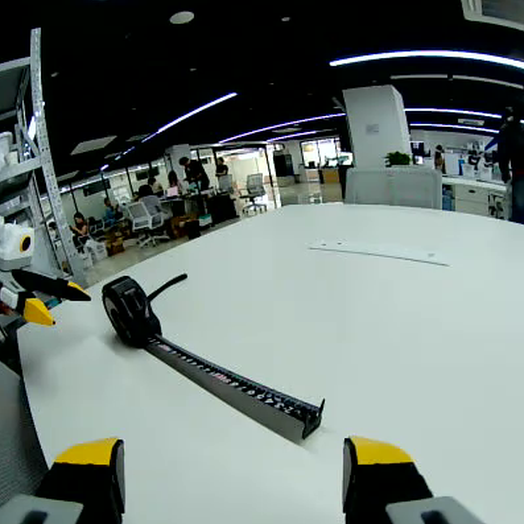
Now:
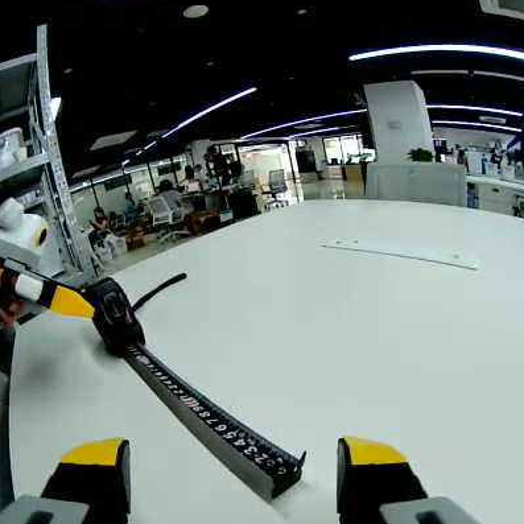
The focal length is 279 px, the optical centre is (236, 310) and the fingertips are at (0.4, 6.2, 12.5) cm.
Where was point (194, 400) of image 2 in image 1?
[222, 375]
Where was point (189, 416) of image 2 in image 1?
[219, 387]
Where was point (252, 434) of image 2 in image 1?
[278, 394]
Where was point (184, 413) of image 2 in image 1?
[213, 386]
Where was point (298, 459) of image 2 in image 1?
[318, 407]
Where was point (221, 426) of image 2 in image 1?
[250, 391]
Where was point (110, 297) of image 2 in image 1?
[131, 293]
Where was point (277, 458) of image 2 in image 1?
[302, 409]
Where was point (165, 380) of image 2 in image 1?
[191, 362]
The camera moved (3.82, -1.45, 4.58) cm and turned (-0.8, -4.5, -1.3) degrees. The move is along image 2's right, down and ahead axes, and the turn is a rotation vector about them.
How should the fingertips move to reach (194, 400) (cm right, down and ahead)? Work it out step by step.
Same point in image 1: (222, 375)
Lens distortion: small
Without the rotation = (222, 375) rotated by (0.8, 4.5, 1.3) degrees = (243, 371)
Parallax in x = 243 - 194 = 49 px
Pixels from centre = 243 - 236 = 7 px
Depth = (focal length * move right - pixels from centre * move ahead) / parallax = (279 * 3.82 - 7 * 4.58) / 49 = (1065.78 - 32.06) / 49 = 1033.72 / 49 = 21.1 cm
Right of the camera ~ -3.3 cm
Down from the camera ~ 7.2 cm
From the fingertips = (right, down, depth) - fingertips = (-3.3, 7.2, 21.1) - (0.4, 6.2, 12.5) = (-3.7, 1.0, 8.6) cm
Between the fingers? no
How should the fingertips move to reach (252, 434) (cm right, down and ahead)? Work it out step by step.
Same point in image 1: (278, 394)
Lens distortion: small
Without the rotation = (278, 394) rotated by (0.8, 4.5, 1.3) degrees = (299, 392)
Parallax in x = 299 - 252 = 47 px
Pixels from centre = 299 - 236 = 63 px
Depth = (focal length * move right - pixels from centre * move ahead) / parallax = (279 * 3.82 - 63 * 4.58) / 47 = (1065.78 - 288.54) / 47 = 777.24 / 47 = 16.5 cm
Right of the camera ~ 1.0 cm
Down from the camera ~ 8.0 cm
From the fingertips = (right, down, depth) - fingertips = (1.0, 8.0, 16.5) - (0.4, 6.2, 12.5) = (0.6, 1.8, 4.0) cm
Between the fingers? no
